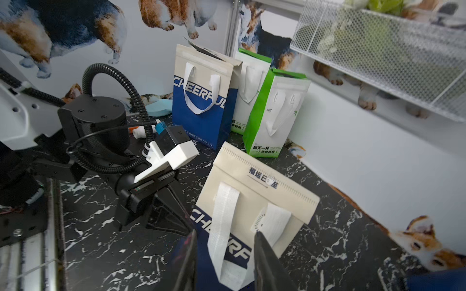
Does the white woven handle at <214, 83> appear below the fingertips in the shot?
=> No.
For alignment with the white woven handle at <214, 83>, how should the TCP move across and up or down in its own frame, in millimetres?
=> The gripper should go 37 millimetres left and 36 millimetres up.
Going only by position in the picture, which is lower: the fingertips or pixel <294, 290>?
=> In the picture, pixel <294, 290> appears lower than the fingertips.
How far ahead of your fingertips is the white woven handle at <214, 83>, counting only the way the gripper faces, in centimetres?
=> Approximately 40.8 centimetres.
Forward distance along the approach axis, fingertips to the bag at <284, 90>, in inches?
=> 15.9 inches along the approach axis.
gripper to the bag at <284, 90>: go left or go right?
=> From what I can see, right.
